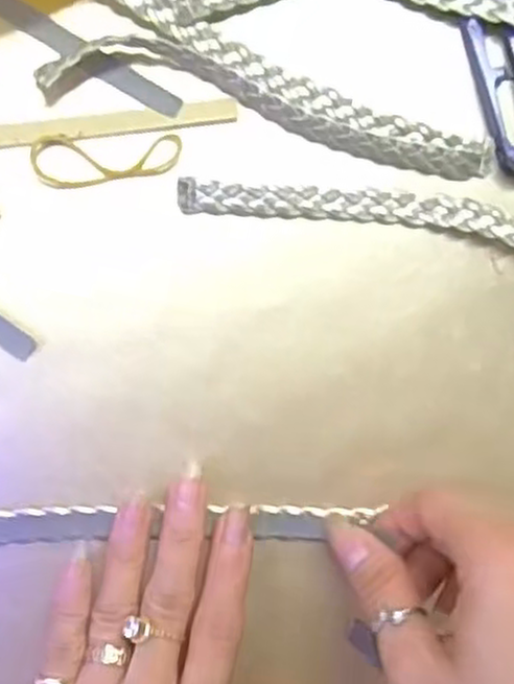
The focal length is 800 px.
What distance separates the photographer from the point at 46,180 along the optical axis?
11.41 inches

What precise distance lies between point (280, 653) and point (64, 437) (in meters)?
0.12

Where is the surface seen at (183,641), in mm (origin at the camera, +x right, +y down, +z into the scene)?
(-26, 105, 279)

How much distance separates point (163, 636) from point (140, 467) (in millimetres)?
60

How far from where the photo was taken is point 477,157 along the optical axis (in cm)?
30.3

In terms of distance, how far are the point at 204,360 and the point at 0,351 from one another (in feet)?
0.24

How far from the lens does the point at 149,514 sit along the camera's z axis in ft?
0.95

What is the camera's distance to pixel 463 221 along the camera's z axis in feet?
1.00

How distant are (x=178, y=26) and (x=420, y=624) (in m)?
0.23

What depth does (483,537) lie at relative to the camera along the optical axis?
9.88 inches

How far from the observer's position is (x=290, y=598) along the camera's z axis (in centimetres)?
31.0

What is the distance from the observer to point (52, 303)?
0.963 feet

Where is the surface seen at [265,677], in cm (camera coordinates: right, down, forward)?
(0.3, 12.8, 30.5)

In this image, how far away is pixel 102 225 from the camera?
295 mm

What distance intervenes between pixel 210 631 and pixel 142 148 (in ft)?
0.58

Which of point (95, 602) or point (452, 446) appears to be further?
point (452, 446)

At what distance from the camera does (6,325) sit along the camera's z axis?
0.953ft

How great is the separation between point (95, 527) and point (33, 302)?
0.09m

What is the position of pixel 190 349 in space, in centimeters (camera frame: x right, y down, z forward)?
(-2.5, 0.3, 29.9)
